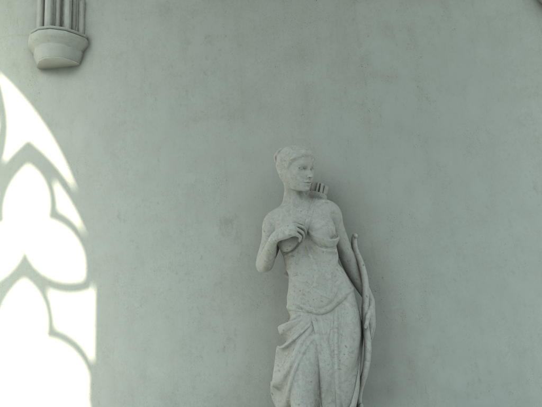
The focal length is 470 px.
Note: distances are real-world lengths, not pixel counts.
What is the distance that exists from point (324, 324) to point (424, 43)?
2576 mm

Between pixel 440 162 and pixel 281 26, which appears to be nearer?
pixel 440 162

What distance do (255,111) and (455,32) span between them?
1879mm

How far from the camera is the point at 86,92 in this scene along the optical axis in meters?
4.35

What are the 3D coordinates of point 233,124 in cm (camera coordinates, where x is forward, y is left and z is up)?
(416, 34, 70)

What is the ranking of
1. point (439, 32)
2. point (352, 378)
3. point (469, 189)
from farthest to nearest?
point (439, 32) → point (469, 189) → point (352, 378)

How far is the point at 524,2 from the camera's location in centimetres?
407

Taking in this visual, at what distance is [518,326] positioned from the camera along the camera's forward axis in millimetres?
3651

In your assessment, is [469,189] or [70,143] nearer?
[469,189]

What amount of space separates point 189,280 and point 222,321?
446 millimetres

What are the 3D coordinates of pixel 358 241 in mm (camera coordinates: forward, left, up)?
(3880, -724, -313)

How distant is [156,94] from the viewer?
168 inches

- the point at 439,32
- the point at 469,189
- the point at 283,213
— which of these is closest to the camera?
the point at 283,213

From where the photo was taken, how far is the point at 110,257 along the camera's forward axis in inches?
160

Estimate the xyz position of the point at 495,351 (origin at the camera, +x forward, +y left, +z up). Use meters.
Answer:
(3.64, -1.74, -1.15)

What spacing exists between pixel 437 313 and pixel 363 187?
1161 mm

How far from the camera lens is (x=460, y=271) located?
3760 millimetres

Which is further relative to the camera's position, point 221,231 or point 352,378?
point 221,231

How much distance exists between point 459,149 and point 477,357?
65.7 inches

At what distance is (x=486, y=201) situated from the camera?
3.83 m

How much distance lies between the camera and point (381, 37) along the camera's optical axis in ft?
13.6

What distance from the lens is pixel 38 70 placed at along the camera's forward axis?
444 cm

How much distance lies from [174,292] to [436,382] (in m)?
2.22
